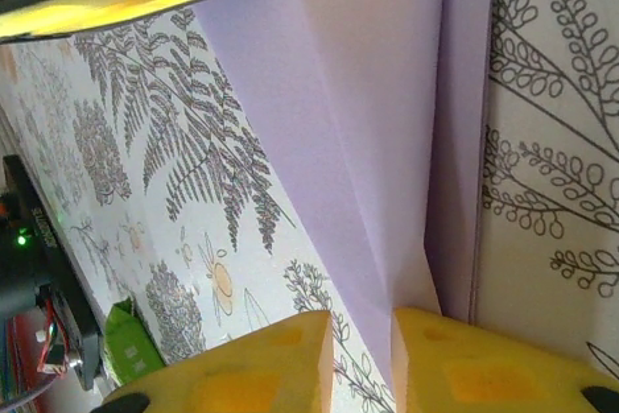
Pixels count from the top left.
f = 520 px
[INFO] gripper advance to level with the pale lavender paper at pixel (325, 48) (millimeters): 20
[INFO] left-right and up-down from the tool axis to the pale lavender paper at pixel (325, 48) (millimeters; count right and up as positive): [-7, 47]
